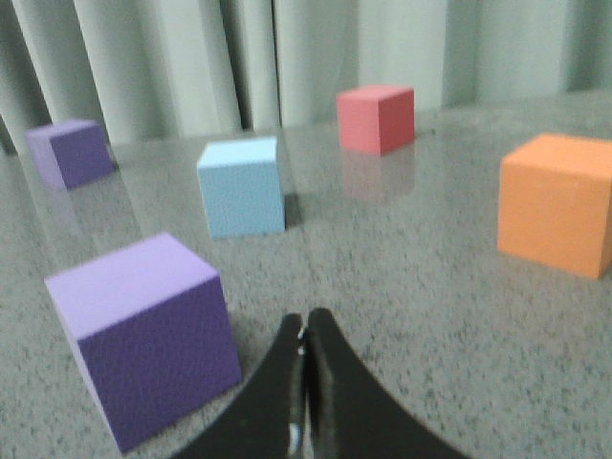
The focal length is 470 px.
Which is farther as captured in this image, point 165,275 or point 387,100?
point 387,100

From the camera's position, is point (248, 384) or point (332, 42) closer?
point (248, 384)

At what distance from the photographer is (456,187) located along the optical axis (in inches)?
16.27

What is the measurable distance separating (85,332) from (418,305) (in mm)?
173

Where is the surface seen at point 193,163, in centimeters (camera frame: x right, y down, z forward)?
(-13.1, -6.5, 56.4)

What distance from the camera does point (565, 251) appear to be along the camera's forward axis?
0.28 meters

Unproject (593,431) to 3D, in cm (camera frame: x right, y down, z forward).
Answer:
(11.4, 8.3, 18.5)

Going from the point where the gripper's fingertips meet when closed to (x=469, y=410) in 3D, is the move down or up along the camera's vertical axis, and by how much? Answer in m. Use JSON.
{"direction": "down", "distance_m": 0.050}

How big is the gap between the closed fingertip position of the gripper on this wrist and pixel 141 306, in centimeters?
10.1

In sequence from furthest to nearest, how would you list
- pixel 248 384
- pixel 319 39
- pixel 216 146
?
pixel 319 39 > pixel 216 146 > pixel 248 384

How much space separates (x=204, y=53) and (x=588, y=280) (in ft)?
1.76

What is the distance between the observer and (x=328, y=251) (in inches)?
13.36

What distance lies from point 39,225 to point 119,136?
0.28m

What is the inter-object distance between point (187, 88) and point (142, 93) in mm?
73

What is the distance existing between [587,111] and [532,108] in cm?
6.3

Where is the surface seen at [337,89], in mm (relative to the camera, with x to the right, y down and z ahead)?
(50, -190, 694)

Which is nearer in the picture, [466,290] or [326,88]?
[466,290]

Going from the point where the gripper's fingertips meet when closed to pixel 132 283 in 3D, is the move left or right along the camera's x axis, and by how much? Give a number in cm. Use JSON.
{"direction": "left", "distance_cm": 7.8}

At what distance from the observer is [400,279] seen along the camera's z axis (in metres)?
0.29

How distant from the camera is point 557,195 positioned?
269 millimetres

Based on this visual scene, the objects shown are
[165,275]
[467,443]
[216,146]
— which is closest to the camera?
[467,443]

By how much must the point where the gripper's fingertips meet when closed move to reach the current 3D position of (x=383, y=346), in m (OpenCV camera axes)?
(0.039, 0.034, 0.126)

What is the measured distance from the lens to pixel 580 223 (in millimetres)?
265

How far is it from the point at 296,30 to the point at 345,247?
397mm

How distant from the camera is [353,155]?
52.6cm

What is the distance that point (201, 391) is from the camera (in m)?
0.22

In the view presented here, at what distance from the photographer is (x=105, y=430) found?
214mm
